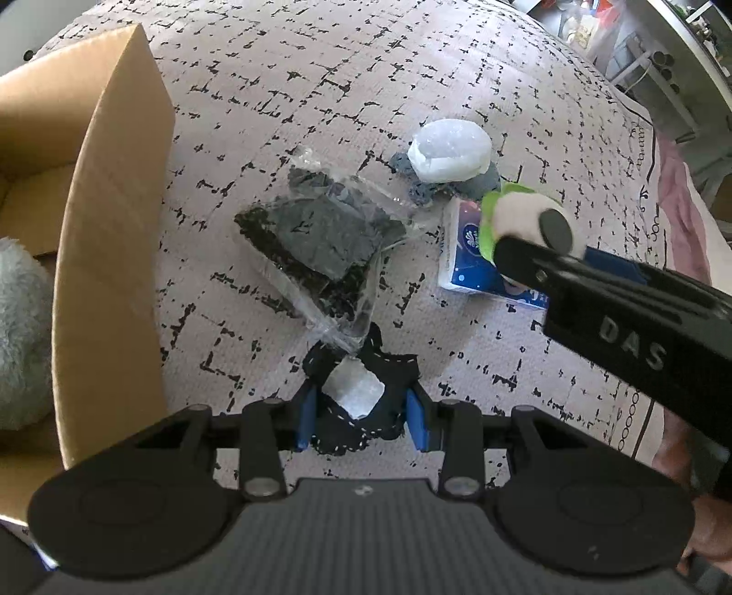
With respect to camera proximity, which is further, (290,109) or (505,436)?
(290,109)

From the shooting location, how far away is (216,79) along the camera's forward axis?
0.632ft

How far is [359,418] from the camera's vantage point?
0.138 meters

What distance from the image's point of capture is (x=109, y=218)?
0.320 ft

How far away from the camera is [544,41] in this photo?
12.31 inches

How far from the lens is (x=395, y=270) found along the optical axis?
186mm

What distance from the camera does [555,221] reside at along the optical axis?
0.469ft

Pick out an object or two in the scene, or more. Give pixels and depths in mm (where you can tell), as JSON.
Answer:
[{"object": "grey plush", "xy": [21, 334]}, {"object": "patterned bed cover", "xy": [320, 83], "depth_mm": 207}, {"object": "blue tissue pack", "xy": [462, 256], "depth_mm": 173}]

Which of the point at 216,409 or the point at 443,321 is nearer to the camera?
the point at 216,409

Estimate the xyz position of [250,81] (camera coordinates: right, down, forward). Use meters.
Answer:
(-0.081, -0.160, 0.197)

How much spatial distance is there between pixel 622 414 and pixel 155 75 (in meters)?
0.403

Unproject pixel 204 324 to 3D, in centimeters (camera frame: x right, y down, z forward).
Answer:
(-8.0, 1.0, 15.9)

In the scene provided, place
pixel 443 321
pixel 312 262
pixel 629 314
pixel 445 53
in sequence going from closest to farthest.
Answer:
pixel 629 314, pixel 312 262, pixel 443 321, pixel 445 53

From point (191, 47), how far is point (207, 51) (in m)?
0.020

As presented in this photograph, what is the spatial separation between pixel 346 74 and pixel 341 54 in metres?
0.031

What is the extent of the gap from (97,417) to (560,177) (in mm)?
327

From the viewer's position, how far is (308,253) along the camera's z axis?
0.488 ft

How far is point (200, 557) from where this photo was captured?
3.8cm
